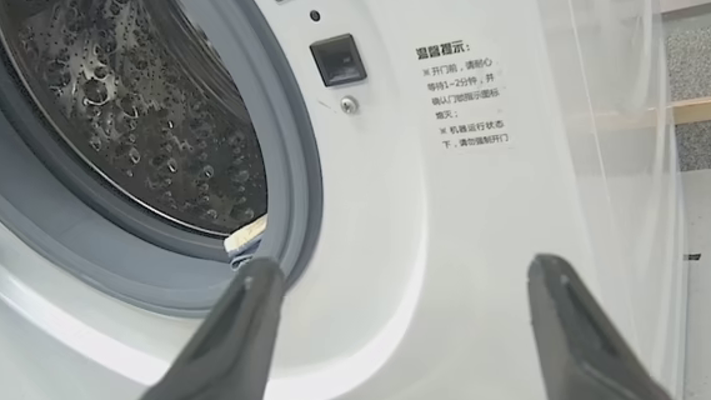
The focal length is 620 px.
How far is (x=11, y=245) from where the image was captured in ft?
1.783

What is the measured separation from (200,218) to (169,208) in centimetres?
4.2

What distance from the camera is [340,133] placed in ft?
1.039

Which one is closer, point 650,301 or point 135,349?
point 650,301

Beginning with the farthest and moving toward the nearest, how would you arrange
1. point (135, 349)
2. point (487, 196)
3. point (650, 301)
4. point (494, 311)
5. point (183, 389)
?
point (135, 349), point (650, 301), point (494, 311), point (487, 196), point (183, 389)

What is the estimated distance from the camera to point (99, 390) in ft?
1.971

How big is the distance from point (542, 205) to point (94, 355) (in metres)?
0.448

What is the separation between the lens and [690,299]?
701mm

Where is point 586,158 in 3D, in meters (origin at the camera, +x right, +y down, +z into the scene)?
(0.105, -0.019, 0.273)

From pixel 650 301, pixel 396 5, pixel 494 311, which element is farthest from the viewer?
pixel 650 301

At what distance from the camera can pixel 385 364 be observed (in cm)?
38.7

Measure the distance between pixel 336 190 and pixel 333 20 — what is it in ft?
0.329

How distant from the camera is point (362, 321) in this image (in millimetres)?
403

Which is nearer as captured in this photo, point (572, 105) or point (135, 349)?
point (572, 105)

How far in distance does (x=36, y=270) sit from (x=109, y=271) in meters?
0.083

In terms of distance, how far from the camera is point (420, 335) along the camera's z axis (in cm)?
35.7

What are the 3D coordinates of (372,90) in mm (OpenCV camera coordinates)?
(8, -52, 292)

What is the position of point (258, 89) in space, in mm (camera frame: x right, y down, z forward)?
(-49, -56, 317)

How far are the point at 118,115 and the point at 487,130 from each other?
46.9 centimetres

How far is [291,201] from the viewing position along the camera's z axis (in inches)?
14.21

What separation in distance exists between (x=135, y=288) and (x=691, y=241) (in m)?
0.671

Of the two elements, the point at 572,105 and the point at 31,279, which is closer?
the point at 572,105

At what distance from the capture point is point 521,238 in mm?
284
